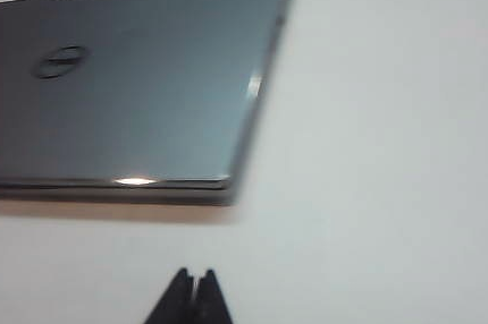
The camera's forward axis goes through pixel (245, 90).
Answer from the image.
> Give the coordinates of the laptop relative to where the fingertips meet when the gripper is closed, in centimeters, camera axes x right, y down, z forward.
[-7.9, -3.4, 24.4]
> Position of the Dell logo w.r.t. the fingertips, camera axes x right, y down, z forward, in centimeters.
[-12.8, -6.1, 29.8]
